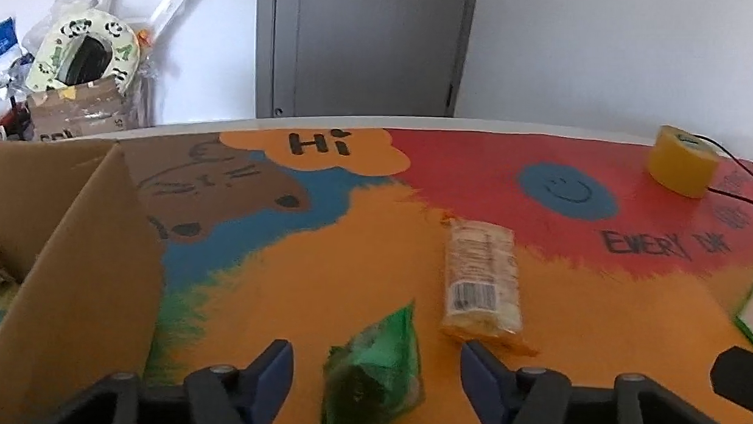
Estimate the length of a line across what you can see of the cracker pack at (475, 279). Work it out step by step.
True span ~ 4.0 cm
Edge pixels: (445, 278), (518, 281)
Span in the image = sqrt((518 - 445)**2 + (281 - 278)**2) = 73 px
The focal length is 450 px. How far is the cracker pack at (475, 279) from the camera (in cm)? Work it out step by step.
Depth = focal length * true span / span in the image = 450 * 4.0 / 73 = 24.7 cm
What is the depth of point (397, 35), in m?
1.727
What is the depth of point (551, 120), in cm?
127.3
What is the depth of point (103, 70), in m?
1.263
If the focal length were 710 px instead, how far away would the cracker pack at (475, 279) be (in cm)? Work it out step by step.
Depth = focal length * true span / span in the image = 710 * 4.0 / 73 = 38.9 cm
